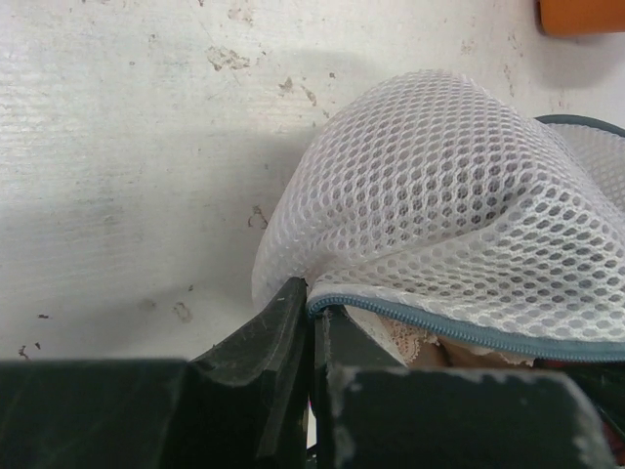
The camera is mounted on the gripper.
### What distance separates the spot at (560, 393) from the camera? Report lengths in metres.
Around 0.031 metres

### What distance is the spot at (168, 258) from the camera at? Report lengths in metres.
Around 0.196 metres

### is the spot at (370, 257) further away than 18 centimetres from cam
No

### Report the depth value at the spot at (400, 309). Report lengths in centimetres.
Around 10.8 centimetres

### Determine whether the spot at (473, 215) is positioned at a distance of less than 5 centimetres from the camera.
No

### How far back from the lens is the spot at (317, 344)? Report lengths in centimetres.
Around 8.8 centimetres

